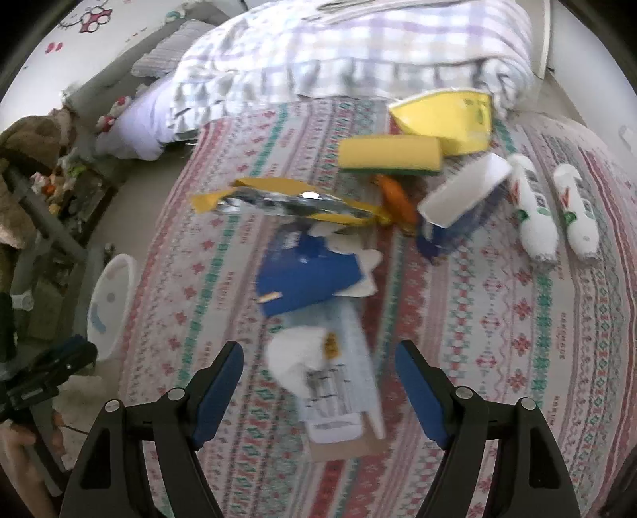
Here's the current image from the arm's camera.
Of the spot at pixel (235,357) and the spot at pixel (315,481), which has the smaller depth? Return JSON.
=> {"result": "spot at pixel (235,357)"}
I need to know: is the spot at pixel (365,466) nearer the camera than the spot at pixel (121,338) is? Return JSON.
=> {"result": true}
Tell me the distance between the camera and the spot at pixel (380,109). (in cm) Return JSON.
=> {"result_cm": 26.2}
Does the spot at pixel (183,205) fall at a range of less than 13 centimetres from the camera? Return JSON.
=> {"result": false}
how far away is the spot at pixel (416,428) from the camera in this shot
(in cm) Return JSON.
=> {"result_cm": 14.1}
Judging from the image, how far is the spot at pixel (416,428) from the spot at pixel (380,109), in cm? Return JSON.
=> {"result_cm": 35.1}
